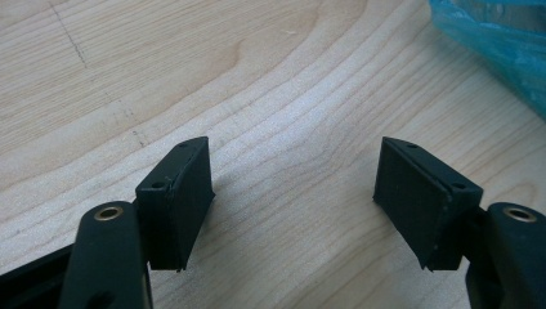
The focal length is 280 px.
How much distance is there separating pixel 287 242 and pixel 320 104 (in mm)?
64

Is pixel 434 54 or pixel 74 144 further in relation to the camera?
pixel 434 54

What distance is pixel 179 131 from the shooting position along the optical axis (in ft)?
0.40

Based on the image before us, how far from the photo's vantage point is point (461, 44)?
0.485 feet

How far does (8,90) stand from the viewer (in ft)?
0.44

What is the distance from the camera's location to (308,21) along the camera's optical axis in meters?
0.16

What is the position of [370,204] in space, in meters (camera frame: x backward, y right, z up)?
(-0.107, 0.037, -0.019)

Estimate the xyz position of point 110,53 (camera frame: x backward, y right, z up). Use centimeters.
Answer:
(-14.6, -8.6, 5.3)

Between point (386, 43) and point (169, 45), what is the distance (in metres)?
0.12

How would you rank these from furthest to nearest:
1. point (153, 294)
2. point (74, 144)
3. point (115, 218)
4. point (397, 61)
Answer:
point (397, 61) → point (74, 144) → point (153, 294) → point (115, 218)

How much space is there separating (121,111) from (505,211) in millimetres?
143

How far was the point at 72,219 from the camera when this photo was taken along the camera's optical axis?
10.5cm

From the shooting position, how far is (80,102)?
0.430 ft

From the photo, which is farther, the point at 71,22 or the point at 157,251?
the point at 71,22

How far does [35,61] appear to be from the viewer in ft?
0.47

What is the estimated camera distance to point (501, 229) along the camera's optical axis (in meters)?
0.06

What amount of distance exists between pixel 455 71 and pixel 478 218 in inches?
4.03
